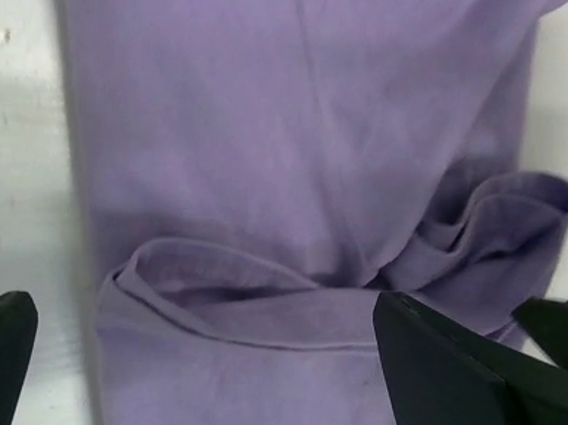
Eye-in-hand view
**Question:** So is the cloth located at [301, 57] left of the fingers, or right of them?
**Answer:** right

**Question:** How far ahead of the fingertips is the cloth, measured along the gripper's pointing direction?
**Answer:** 10.6 centimeters

